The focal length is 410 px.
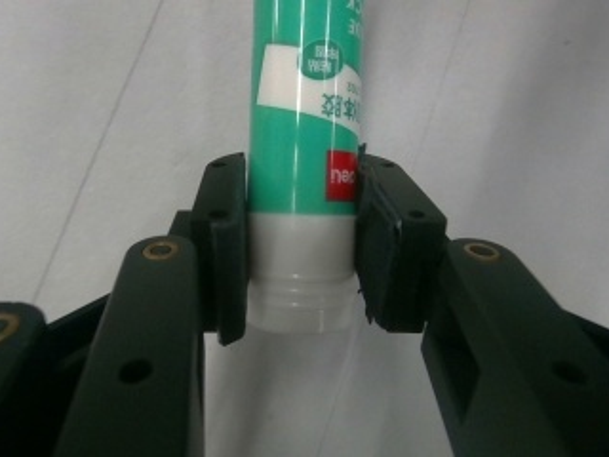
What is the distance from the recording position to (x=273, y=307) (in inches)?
3.23

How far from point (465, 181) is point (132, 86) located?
0.107 metres

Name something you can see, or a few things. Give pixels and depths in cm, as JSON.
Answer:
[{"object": "glue stick", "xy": [305, 143], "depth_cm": 7.8}]

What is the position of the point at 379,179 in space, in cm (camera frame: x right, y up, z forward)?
(1.5, 1.0, 8.3)

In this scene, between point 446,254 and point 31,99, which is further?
point 31,99

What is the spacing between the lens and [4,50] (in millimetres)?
122

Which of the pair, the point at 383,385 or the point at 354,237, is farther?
the point at 383,385

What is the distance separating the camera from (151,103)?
125mm

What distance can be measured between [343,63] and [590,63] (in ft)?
0.347

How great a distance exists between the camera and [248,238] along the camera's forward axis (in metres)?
0.084

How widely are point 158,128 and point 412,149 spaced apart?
0.257 feet

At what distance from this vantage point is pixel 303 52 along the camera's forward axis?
0.252ft

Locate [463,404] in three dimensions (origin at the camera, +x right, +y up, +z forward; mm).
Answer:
(25, -28, 67)

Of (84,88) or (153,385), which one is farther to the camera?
(84,88)

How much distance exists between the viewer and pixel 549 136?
5.30 inches

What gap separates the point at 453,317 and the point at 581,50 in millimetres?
119

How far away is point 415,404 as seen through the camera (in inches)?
4.75

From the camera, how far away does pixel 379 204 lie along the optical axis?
0.078 metres
